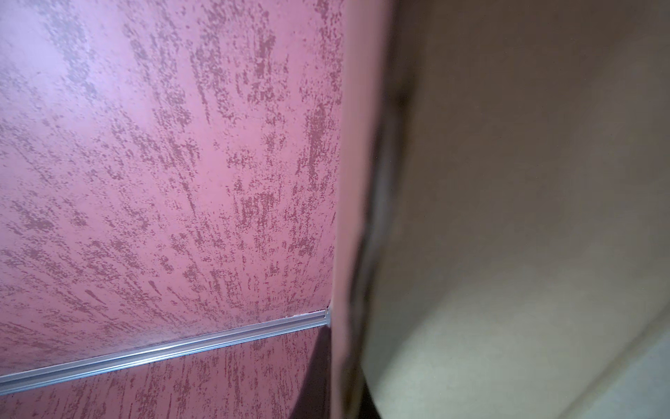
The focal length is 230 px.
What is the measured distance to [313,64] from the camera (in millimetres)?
222

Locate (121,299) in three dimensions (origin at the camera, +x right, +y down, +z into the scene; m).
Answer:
(-0.385, 0.163, 0.431)

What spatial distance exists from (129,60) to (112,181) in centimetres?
13.3

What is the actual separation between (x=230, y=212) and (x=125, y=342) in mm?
547

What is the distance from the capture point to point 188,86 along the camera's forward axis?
8.14 inches

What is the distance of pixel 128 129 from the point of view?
21.9cm

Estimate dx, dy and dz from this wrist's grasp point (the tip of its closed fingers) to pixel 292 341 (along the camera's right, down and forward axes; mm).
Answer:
(-125, 364, 670)

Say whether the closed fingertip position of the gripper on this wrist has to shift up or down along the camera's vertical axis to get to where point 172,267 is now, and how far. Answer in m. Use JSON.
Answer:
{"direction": "down", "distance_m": 0.049}

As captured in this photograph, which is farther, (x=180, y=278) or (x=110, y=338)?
(x=110, y=338)

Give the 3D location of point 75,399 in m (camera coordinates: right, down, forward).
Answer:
(-0.634, 0.450, 0.581)

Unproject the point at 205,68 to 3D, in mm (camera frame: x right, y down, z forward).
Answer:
(-107, -109, 201)

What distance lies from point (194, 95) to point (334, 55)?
0.438 ft

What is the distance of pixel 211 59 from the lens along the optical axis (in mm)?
197

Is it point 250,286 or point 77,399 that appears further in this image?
point 77,399

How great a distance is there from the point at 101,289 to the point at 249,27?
1.512ft

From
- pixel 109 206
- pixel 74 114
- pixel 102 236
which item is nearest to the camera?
pixel 74 114

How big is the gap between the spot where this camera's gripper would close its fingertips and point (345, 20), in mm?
226

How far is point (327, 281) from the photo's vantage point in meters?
0.64

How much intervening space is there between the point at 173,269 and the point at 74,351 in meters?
0.42

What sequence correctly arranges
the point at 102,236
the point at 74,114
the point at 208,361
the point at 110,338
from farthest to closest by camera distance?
the point at 208,361 > the point at 110,338 > the point at 102,236 > the point at 74,114

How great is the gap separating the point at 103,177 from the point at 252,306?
1.542 ft

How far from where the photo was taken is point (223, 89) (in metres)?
0.22

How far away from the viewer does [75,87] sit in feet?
0.61

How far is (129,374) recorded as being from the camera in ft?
2.07

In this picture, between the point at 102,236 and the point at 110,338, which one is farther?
the point at 110,338

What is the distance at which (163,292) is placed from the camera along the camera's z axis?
0.45m

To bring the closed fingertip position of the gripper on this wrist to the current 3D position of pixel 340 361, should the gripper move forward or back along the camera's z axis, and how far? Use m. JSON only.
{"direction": "back", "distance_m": 0.021}
